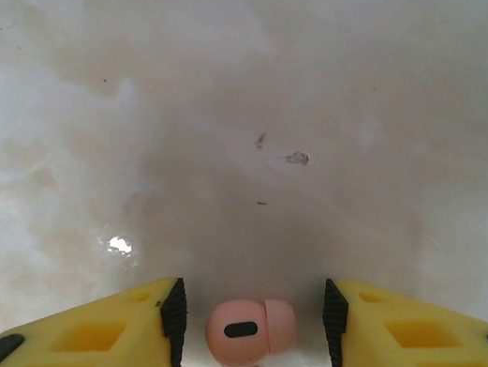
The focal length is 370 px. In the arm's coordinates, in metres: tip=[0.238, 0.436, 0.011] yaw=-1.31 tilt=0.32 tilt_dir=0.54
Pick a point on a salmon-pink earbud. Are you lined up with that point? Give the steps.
Salmon-pink earbud: pixel (246, 334)
Spot straight below the gripper: (256, 296)
Offset right in the picture ~ -0.002 m
Offset up in the picture ~ -0.004 m
Picture right, in the arm's axes = (cos(yaw), sin(yaw)) = (cos(-1.31), sin(-1.31)) = (0.258, -0.966)
Picture up, in the arm's axes = (-sin(yaw), cos(yaw)) = (0.966, 0.258)
Move = offset right * picture right + offset up * picture up = -0.002 * (0.258, -0.966) + (-0.004) * (0.966, 0.258) = (-0.004, 0.001) m
New position = tip + move = (0.238, 0.436) + (-0.004, 0.001) = (0.234, 0.437) m
Length of the move = sqrt((-0.004)**2 + 0.001**2) = 0.004 m
Lined up (within 0.02 m)? 0.004 < 0.02, so yes
